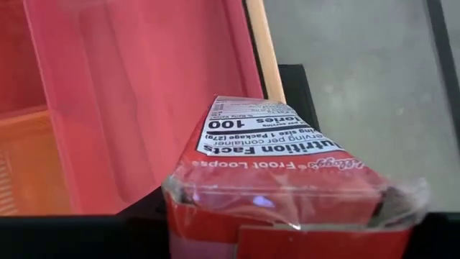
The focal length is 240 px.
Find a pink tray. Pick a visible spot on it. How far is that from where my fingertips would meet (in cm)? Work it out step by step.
Where the fingertips would meet: at (252, 169), depth ~ 10.9 cm
Pink tray: at (141, 57), depth ~ 26.6 cm
Ahead = object depth - fingertip depth = 26.6 - 10.9 = 15.7 cm
Right of the fingertips ~ -11.1 cm
Down from the fingertips ~ -10.1 cm
Total distance = sqrt(ahead**2 + right**2 + down**2) = sqrt(15.7**2 + (-11.1)**2 + (-10.1)**2) = 21.7 cm
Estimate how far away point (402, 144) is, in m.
1.099
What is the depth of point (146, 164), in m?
0.268
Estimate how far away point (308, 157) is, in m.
0.069
